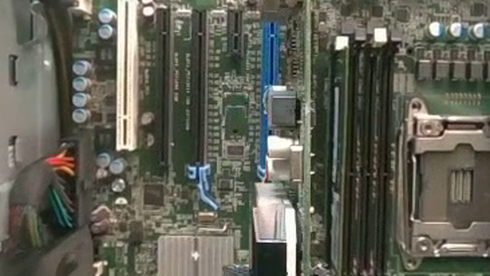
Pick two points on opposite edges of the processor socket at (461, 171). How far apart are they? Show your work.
Physical size ≈ 8.3 cm
Opposite edges: (460, 255), (462, 116)
Size in pixels = √((462 − 460)² + (255 − 116)²) = 139 px
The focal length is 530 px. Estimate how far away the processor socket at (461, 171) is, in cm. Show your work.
Depth = focal length × physical size / size in pixels = 530 × 8.3 / 139 = 31.6 cm
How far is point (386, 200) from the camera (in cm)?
31.2
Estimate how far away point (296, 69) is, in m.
0.30
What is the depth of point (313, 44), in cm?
31.0
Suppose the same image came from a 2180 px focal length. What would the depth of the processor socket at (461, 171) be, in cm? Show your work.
Depth = focal length × physical size / size in pixels = 2180 × 8.3 / 139 = 130.2 cm
